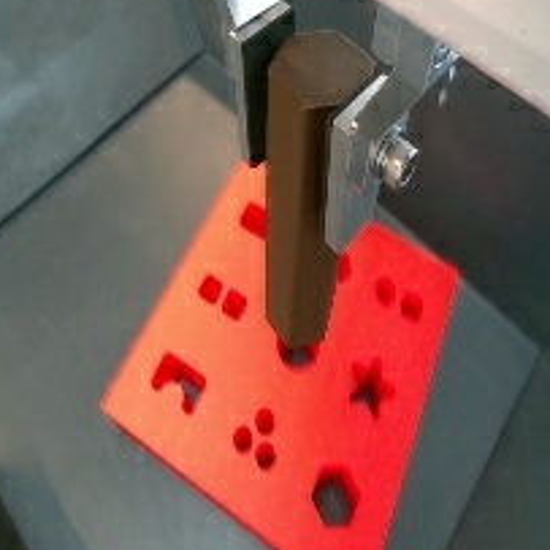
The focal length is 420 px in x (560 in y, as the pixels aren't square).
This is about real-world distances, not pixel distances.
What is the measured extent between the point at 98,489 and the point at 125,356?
0.300 ft

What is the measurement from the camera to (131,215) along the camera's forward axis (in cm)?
47.5

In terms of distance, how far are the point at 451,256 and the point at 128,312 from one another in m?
0.336

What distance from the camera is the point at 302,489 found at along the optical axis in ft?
1.045

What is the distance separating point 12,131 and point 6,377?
205mm

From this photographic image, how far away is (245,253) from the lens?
0.396 m

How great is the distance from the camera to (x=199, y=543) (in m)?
0.351

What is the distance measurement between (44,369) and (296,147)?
0.373 m

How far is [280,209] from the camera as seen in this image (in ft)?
0.494

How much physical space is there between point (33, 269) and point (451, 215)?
436 mm

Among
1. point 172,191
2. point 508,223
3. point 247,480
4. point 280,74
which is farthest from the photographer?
point 172,191

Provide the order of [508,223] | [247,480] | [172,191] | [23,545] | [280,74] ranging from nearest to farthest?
[280,74] → [247,480] → [23,545] → [508,223] → [172,191]

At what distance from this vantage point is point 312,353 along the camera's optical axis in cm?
36.9

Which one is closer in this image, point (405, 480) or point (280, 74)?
point (280, 74)

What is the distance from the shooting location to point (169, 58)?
551 mm

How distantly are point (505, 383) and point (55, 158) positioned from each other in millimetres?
515

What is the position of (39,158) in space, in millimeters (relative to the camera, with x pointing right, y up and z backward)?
(-268, 100, -482)

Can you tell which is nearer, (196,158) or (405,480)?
(405,480)

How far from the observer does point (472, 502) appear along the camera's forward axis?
35.4cm

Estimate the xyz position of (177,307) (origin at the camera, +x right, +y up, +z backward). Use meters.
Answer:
(-0.086, -0.021, -0.376)

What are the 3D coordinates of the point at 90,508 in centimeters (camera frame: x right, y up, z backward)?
(-15.6, -14.8, -36.3)

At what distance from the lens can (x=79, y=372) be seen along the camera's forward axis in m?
0.408

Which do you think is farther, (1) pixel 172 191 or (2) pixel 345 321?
(1) pixel 172 191
